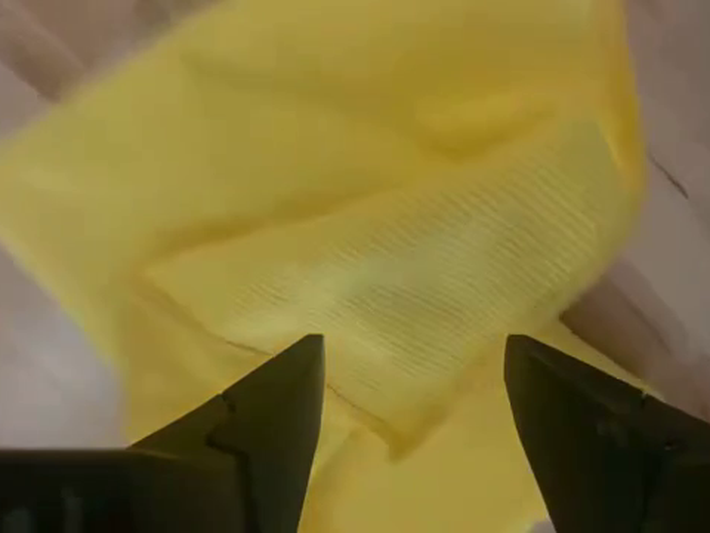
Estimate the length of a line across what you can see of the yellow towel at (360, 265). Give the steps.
True size ≈ 18.1 cm
Endpoints: (24, 265), (605, 265)
Size in the image = 605 - 24 = 581 px
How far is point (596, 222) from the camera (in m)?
0.122
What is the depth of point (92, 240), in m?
0.151
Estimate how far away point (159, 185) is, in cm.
14.2
